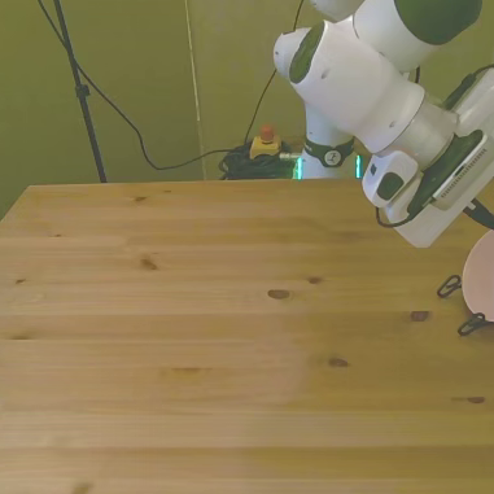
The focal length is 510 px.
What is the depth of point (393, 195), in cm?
56.1
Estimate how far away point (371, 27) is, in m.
0.542
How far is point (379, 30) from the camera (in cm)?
53.6
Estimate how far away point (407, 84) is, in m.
0.531
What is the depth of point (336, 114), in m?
0.530
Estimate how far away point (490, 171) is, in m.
0.561
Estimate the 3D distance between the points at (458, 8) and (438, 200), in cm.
20.0
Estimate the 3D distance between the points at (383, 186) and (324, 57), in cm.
15.1
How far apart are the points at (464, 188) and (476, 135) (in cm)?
5.9
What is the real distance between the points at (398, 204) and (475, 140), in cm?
10.4
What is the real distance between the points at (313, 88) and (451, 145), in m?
0.160
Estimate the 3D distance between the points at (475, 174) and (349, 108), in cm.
16.5
